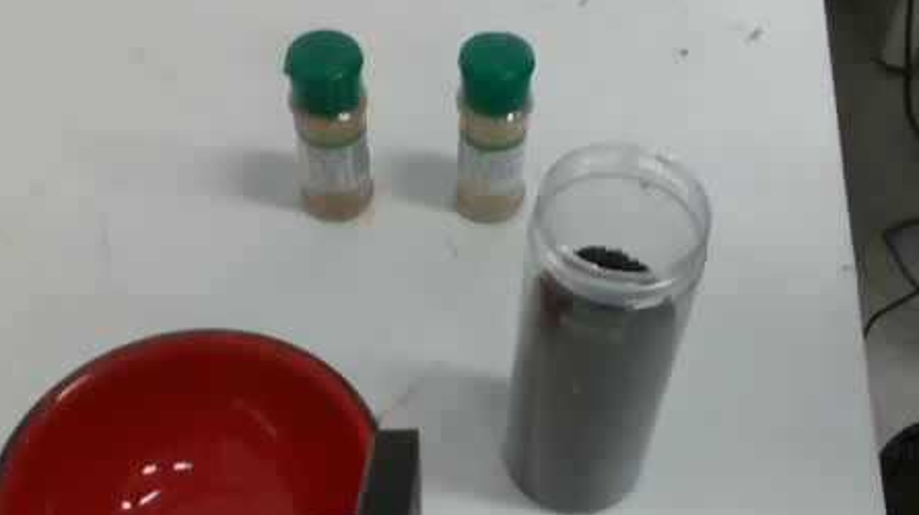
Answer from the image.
the bowl at (172, 476) camera range: 54.5 cm
distance the jar at (604, 328) to the bowl at (172, 476): 22.0 cm
depth of the jar at (604, 328): 43.5 cm
the jar at (604, 328) width (real): 6.0 cm
